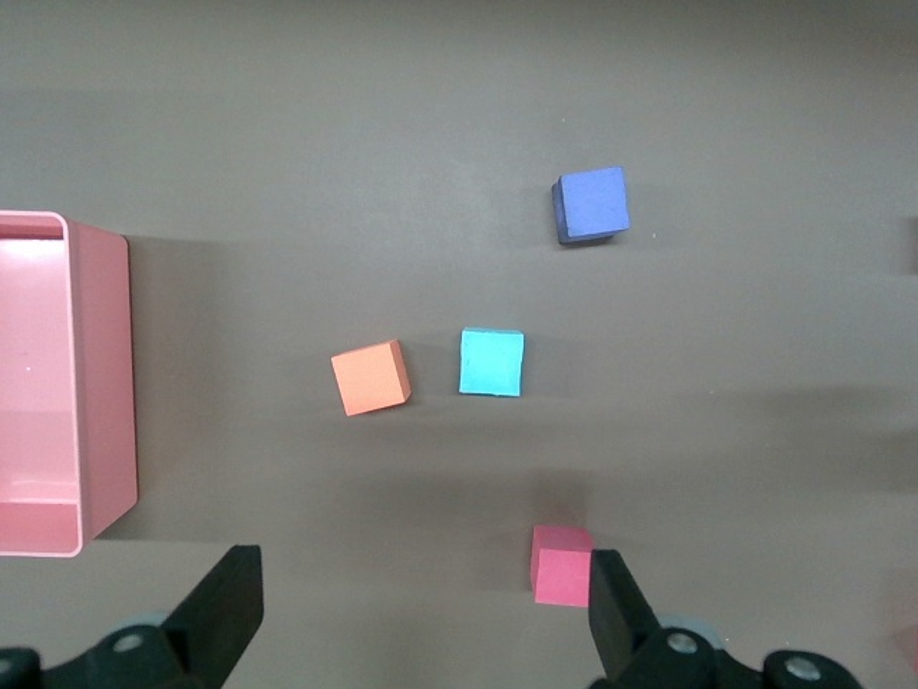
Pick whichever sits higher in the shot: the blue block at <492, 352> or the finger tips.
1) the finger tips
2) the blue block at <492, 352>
2)
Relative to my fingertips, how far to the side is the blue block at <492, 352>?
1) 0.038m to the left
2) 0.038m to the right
2)
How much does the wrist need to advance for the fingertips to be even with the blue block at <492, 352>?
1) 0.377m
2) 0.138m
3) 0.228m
1)
